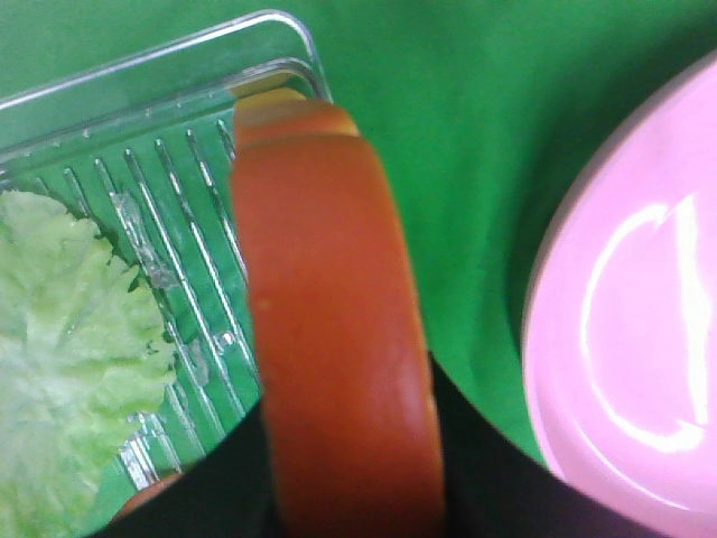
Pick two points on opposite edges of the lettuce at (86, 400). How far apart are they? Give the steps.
Physical size ~ 10.2 cm
Edges: (86, 219), (86, 511)
Size in pixels = 511 - 219 = 292 px
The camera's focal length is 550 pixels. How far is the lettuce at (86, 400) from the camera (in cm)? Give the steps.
Depth = focal length * physical size / size in pixels = 550 * 10.2 / 292 = 19.2 cm
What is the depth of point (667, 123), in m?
0.169
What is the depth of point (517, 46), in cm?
17.7
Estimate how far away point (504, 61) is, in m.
0.178
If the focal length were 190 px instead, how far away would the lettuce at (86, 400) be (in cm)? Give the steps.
Depth = focal length * physical size / size in pixels = 190 * 10.2 / 292 = 6.6 cm
